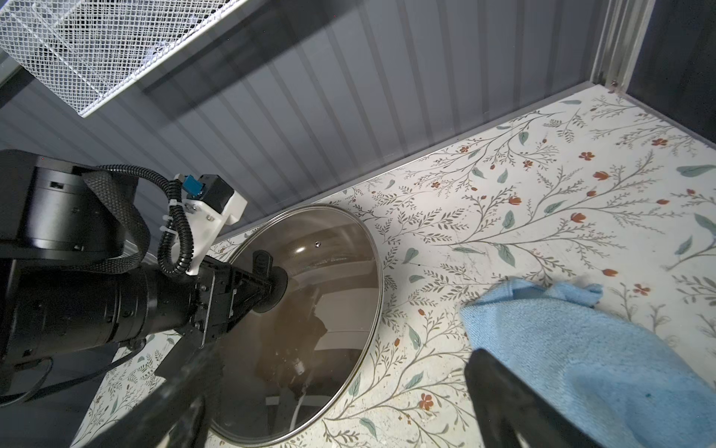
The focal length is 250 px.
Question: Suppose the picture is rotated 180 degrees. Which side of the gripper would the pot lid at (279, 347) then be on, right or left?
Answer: Right.

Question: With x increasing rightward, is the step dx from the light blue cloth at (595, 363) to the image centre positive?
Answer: No.

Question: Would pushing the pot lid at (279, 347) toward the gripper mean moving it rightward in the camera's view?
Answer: Yes.

